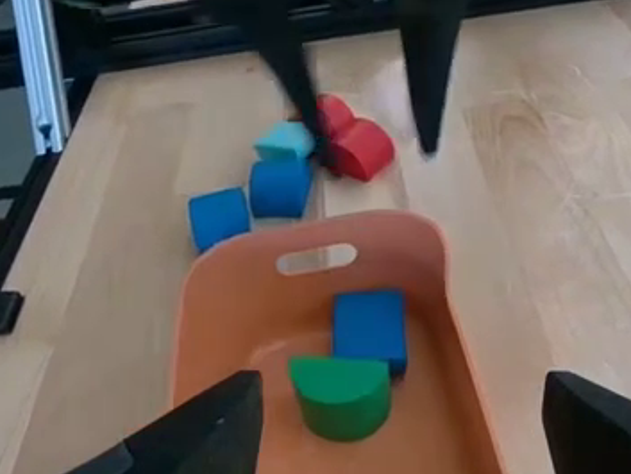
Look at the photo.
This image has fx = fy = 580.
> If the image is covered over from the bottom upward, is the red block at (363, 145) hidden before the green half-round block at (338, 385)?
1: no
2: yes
1: no
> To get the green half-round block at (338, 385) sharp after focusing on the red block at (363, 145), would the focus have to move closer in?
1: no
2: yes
2: yes
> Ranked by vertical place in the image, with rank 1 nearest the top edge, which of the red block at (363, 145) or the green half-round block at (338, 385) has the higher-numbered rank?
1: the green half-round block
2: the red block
1: the green half-round block
